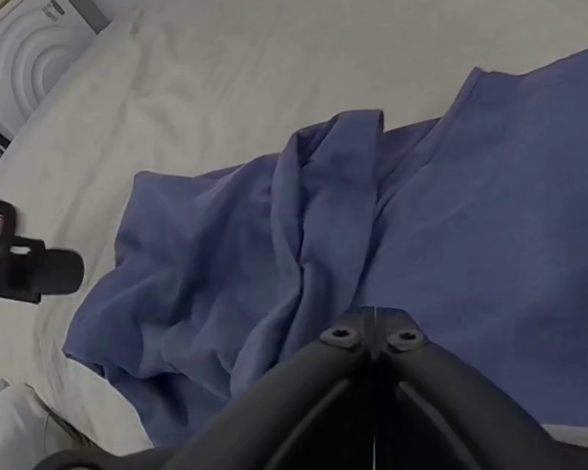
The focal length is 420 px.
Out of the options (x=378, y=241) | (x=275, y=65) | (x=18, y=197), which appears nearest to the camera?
(x=378, y=241)

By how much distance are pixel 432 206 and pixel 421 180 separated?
1.5 cm

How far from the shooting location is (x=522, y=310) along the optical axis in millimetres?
124

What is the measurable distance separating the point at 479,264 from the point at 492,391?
8.0 cm

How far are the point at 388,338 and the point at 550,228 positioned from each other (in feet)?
0.26

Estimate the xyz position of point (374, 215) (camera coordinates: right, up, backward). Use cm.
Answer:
(3.4, 0.8, -18.0)

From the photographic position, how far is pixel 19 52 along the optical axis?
1.19m

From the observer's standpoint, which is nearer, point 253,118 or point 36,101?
point 253,118

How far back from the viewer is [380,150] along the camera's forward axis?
0.20 m

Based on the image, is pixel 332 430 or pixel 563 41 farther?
pixel 563 41

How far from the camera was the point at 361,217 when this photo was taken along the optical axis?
0.18 meters

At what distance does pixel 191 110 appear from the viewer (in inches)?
16.79

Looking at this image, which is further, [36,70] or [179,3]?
[36,70]

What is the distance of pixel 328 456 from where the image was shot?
7.7 cm

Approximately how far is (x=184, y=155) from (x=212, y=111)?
0.176 ft

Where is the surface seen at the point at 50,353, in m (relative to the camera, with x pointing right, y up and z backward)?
(-0.241, -0.128, -0.379)

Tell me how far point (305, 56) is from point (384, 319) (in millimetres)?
318

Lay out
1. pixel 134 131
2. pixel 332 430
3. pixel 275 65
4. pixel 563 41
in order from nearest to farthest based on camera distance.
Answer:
1. pixel 332 430
2. pixel 563 41
3. pixel 275 65
4. pixel 134 131

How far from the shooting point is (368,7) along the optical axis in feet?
1.13

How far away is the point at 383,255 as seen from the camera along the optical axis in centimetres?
16.9

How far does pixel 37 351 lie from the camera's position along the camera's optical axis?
397mm

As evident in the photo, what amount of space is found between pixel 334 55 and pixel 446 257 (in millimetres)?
244

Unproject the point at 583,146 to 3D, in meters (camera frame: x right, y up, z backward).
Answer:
(0.103, 0.027, -0.124)
